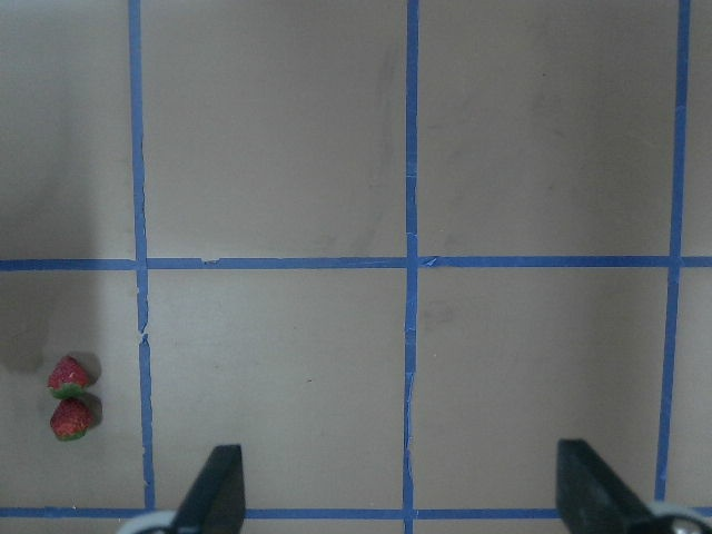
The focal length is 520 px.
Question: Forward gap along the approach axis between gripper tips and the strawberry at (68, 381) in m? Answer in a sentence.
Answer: The forward distance from the fingertips along the gripper's pointing direction to the strawberry at (68, 381) is 0.278 m.

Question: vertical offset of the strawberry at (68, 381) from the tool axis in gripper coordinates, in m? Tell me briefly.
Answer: It's 0.069 m down in the gripper's frame.

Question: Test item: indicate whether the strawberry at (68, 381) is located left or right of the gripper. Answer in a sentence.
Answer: To bring the tool in line with the strawberry at (68, 381), nudge it left.

